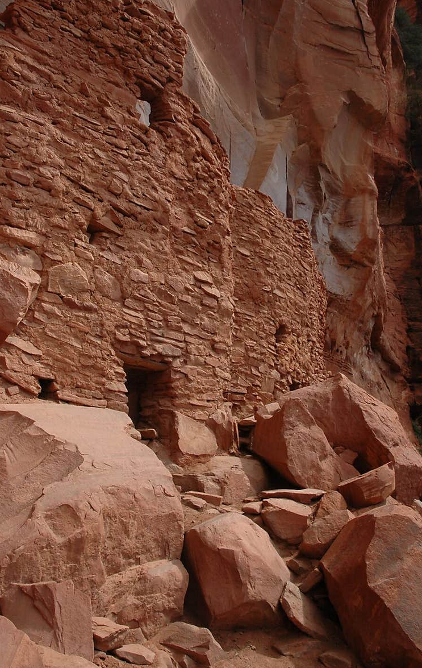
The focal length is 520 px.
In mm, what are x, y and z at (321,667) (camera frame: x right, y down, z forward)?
(625, 1882, 2931)

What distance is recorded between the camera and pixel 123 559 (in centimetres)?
297

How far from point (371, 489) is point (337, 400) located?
103 cm

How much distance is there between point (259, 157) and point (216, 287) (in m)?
6.08

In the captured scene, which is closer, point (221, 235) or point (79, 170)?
point (79, 170)

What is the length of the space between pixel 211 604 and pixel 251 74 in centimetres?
1048

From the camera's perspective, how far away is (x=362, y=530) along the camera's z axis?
324cm

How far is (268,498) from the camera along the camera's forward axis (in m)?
4.19

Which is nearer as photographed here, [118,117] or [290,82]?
[118,117]

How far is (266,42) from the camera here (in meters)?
11.1

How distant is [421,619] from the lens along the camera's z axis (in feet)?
9.36

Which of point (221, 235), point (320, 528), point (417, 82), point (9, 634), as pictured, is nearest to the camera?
point (9, 634)

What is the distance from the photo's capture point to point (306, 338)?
8.07 m

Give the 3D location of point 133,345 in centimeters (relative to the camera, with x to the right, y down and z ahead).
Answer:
(-66, 10, 445)

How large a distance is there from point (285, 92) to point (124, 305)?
8.98m

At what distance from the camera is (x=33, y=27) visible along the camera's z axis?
4.40 metres

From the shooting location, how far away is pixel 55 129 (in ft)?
14.1

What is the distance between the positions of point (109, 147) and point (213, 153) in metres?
1.61

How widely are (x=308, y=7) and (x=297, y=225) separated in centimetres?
671

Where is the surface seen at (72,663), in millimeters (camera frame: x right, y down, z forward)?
(-615, 1466, 2335)

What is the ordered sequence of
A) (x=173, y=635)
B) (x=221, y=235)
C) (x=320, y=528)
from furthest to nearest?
(x=221, y=235)
(x=320, y=528)
(x=173, y=635)

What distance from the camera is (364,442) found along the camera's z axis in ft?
15.8
